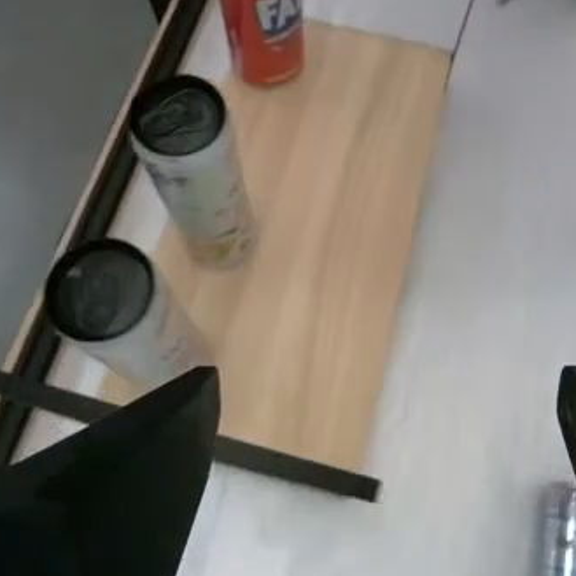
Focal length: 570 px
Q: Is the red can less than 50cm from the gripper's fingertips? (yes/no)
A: yes
